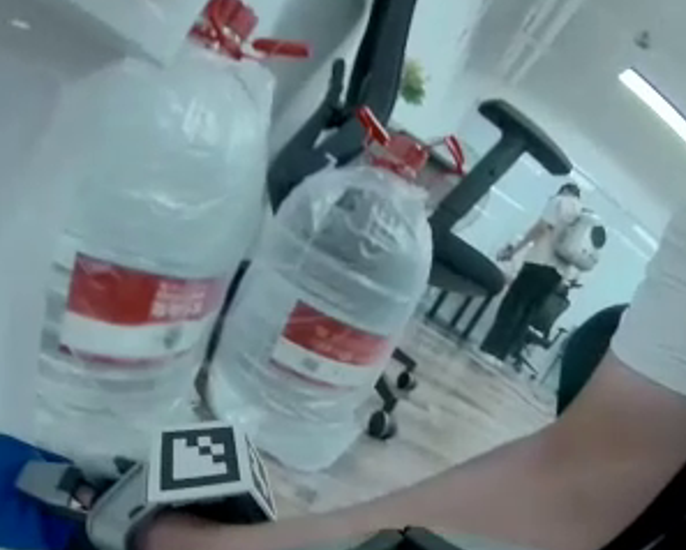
Input: what depth is the spot at (608, 86) at
Output: 3.07 m from the camera.
Input: Please determine how far apart the spot at (608, 86) and the spot at (398, 368) are.
Output: Around 4.11 m, point to point.
Input: How far does the camera sit from the spot at (409, 169)?
Output: I'd estimate 0.53 m.
Input: Tell me how far into the scene the spot at (112, 326) sits, measured from the camera.
Output: About 0.31 m.
Input: Distance of the spot at (562, 128) from the lens?
Output: Approximately 3.67 m.
Input: Could you estimate how far the spot at (398, 368) is from the camera?
Output: Somewhere near 1.22 m.
